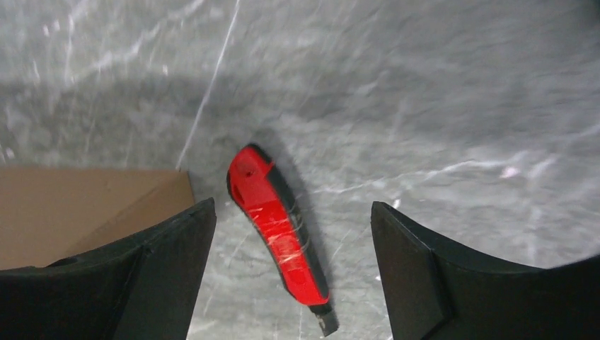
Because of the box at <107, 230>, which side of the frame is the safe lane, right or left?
right
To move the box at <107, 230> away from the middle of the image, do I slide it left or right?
left
